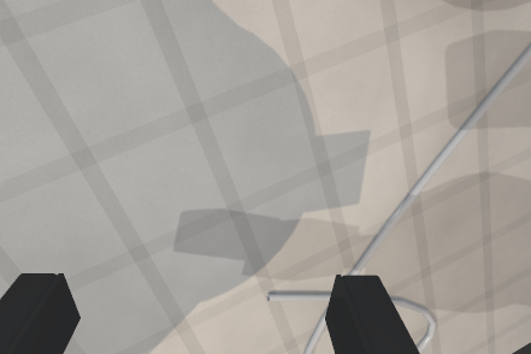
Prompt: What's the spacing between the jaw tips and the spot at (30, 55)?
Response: 10.2 centimetres

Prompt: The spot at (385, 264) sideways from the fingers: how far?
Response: right: 10.0 centimetres

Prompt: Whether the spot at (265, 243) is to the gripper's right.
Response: yes

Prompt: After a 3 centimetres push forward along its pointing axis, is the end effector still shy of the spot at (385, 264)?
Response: yes

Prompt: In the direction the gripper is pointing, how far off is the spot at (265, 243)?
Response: 5.3 centimetres

